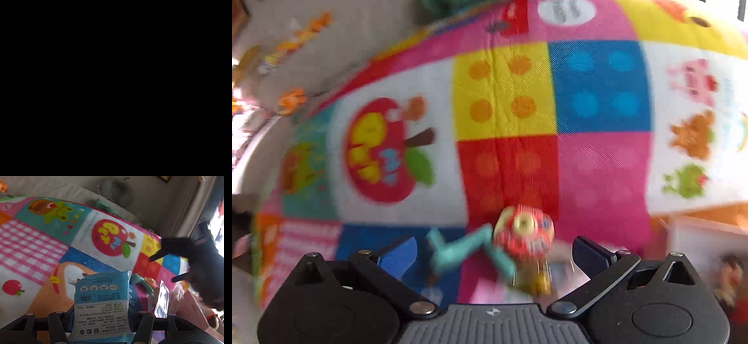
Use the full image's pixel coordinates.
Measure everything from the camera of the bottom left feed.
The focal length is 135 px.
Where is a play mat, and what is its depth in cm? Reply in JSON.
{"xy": [15, 255], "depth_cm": 21.0}
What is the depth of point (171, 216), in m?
0.895
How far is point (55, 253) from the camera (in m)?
0.286
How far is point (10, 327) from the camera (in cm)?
6.8
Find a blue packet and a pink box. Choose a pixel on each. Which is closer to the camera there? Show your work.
Blue packet: pixel (102, 298), depth ≈ 12.0 cm
Pink box: pixel (195, 311), depth ≈ 28.1 cm
Compare the depths: 12.0 < 28.1
Closer: blue packet
